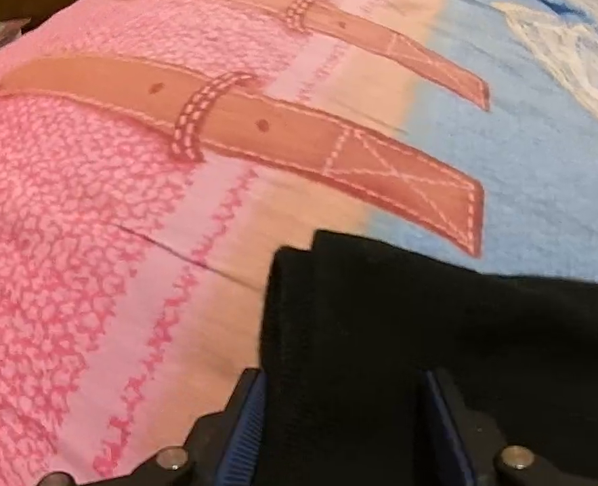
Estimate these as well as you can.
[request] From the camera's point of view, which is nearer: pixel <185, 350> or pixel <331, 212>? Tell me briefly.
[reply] For pixel <185, 350> versus pixel <331, 212>, closer to the camera is pixel <185, 350>.
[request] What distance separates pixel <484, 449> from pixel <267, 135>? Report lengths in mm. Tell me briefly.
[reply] Between pixel <484, 449> and pixel <267, 135>, the distance is 143 millimeters.
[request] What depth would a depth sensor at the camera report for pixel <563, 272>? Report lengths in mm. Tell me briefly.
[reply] Along the camera's viewing axis, pixel <563, 272> is 157 millimeters out.
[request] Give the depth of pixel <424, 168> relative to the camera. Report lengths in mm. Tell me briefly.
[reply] The range from the camera to pixel <424, 168> is 181 millimeters.
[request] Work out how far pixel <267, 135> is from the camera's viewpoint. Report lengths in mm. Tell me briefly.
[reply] The z-distance from the camera to pixel <267, 135> is 172 millimeters.
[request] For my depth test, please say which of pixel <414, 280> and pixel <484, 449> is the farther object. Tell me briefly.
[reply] Out of pixel <414, 280> and pixel <484, 449>, the one further from the camera is pixel <414, 280>.
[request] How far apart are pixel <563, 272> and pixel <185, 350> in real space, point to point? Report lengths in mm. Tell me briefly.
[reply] Measured point to point, pixel <563, 272> and pixel <185, 350> are 159 millimeters apart.
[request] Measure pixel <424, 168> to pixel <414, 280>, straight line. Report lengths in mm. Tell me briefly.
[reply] The real-world distance between pixel <424, 168> and pixel <414, 280> is approximately 85 millimeters.
